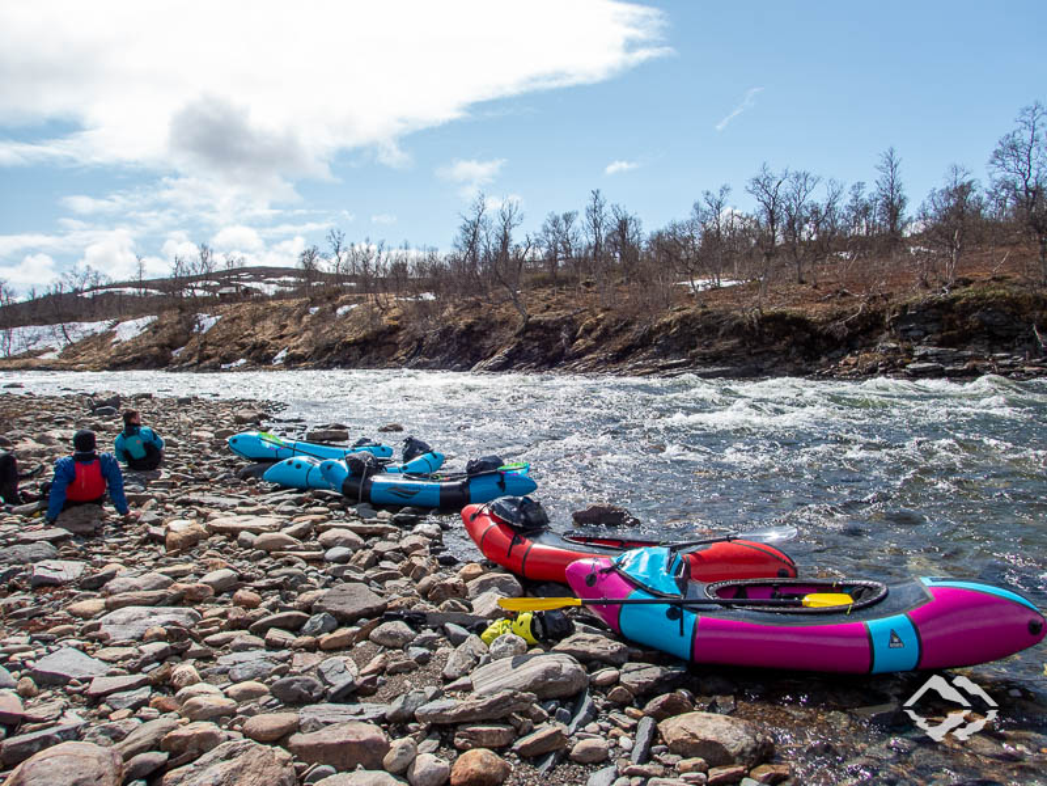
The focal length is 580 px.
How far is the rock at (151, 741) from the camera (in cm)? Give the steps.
Edge pixels: (122, 758), (175, 718)
Actual size ≈ 31.6 cm
Size in the image = √((175 - 122)² + (758 - 718)²) = 66 px
Depth = focal length × actual size / size in the image = 580 × 31.6 / 66 = 277.7 cm
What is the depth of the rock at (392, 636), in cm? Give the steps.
Edge pixels: (368, 634), (416, 634)
Actual size ≈ 34.2 cm
Size in the image = 416 - 368 = 48 px
Depth = focal length × actual size / size in the image = 580 × 34.2 / 48 = 413.2 cm
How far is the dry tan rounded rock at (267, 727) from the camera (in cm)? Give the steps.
Edge pixels: (241, 728), (299, 727)
Actual size ≈ 28.3 cm
Size in the image = √((299 - 241)² + (728 - 727)²) = 58 px
Depth = focal length × actual size / size in the image = 580 × 28.3 / 58 = 283.0 cm
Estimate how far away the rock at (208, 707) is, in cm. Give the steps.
Edge pixels: (180, 709), (237, 707)
Actual size ≈ 29.8 cm
Size in the image = √((237 - 180)² + (709 - 707)²) = 57 px
Depth = focal length × actual size / size in the image = 580 × 29.8 / 57 = 303.2 cm
